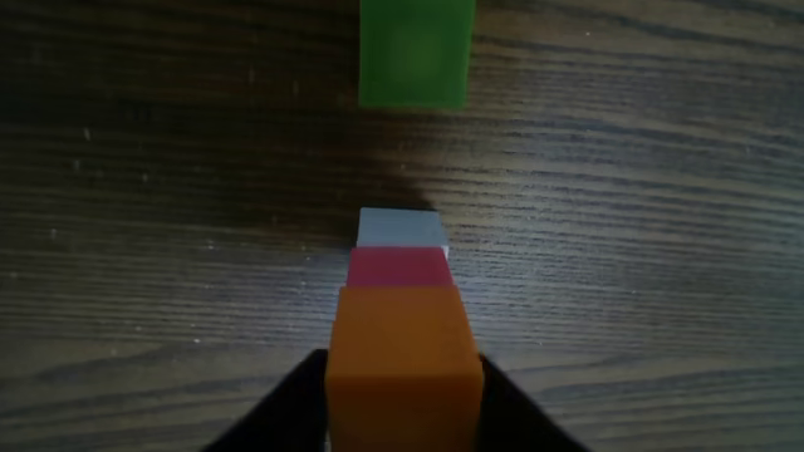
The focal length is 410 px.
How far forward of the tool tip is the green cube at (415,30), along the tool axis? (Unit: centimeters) 2.9 centimeters
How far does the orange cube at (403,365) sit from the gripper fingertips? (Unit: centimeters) 3.0 centimeters
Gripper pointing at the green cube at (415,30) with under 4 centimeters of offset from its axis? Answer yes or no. no
